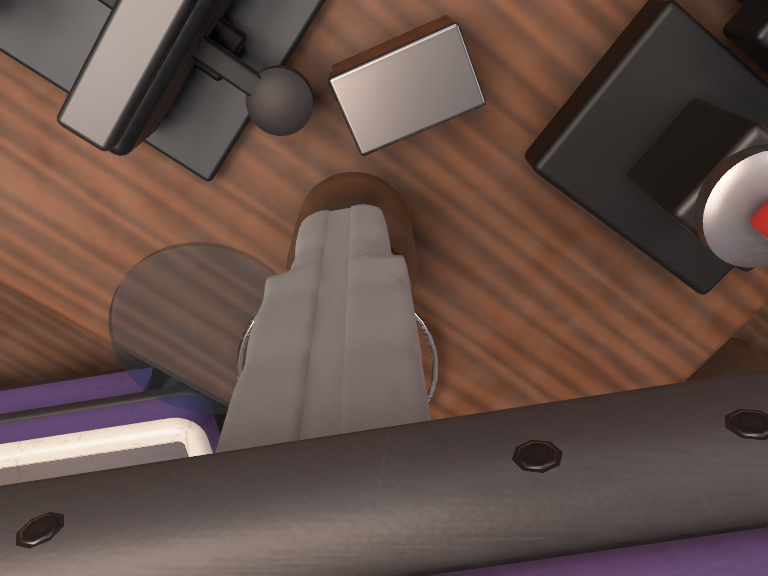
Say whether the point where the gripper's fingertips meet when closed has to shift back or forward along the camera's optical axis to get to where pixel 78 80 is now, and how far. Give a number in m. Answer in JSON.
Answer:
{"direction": "forward", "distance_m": 0.214}

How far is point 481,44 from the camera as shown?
49.5cm

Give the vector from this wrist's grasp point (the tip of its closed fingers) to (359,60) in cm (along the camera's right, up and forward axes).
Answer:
(-0.7, 13.9, 27.2)

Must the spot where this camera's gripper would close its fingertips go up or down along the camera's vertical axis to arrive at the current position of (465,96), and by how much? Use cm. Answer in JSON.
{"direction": "up", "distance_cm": 11.4}

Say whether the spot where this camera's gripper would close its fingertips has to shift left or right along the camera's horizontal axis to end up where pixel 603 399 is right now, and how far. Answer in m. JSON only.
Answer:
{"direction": "right", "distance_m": 0.033}

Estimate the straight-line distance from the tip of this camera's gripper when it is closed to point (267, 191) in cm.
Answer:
36.8

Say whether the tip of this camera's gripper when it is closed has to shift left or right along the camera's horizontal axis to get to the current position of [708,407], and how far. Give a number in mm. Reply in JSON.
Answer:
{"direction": "right", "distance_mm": 42}

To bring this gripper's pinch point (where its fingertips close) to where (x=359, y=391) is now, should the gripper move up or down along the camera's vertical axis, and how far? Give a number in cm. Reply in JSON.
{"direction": "down", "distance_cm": 2.5}

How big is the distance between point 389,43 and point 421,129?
0.213 feet

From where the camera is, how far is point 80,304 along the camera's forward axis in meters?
0.58

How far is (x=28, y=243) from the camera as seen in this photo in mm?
551

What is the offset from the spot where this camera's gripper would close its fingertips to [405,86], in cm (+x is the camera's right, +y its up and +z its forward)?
(2.3, 11.9, 26.3)

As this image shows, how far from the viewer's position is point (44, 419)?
0.72 meters

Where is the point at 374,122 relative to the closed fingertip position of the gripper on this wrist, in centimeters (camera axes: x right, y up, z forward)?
(0.3, 9.8, 27.2)

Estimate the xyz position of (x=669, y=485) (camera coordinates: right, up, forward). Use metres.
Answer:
(0.025, -0.018, 0.062)

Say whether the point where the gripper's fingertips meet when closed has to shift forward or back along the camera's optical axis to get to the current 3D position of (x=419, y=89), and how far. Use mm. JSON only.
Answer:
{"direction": "forward", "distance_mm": 264}

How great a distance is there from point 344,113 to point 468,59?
8.6cm

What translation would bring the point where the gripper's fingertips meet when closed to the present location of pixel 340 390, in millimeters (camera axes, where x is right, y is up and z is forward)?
(3, -25, -81)

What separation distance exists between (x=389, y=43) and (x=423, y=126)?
0.210ft

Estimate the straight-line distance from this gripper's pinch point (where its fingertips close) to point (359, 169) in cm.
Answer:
35.6
